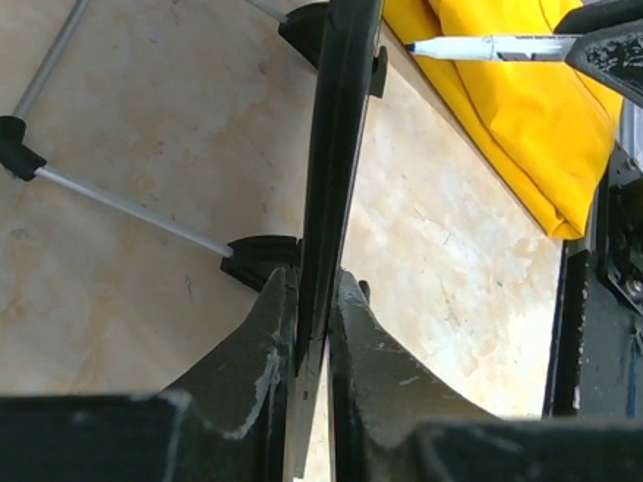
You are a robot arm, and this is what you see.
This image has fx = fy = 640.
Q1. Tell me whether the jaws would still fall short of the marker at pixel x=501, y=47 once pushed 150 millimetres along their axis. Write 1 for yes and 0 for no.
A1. 0

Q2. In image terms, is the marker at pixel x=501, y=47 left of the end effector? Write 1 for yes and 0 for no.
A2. 0

